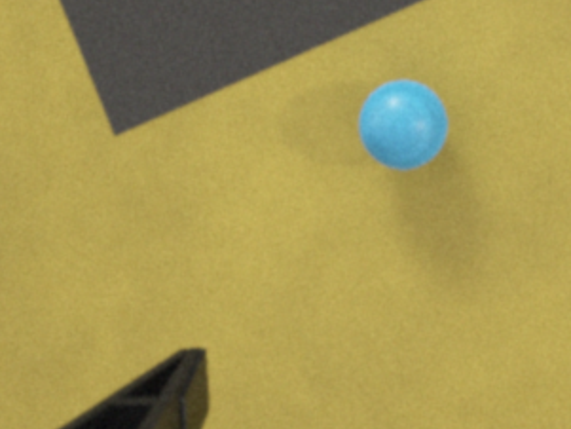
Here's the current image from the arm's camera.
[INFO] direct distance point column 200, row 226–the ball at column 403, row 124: 13.4 cm
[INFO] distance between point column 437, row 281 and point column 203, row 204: 12.6 cm
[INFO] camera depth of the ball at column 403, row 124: 35.7 cm
